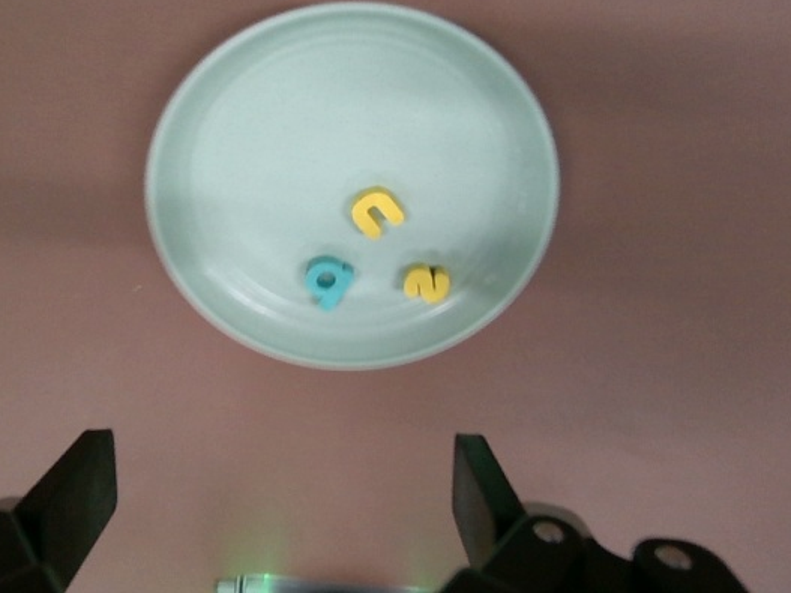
Side of the pale green plate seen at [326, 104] with respect to the end effector: left or right?
right
In gripper-forward terms, how far away is the pale green plate from the tips?
~12.6 cm
quick one: wrist camera frame, up or down for the fingers to point at the pale green plate
up
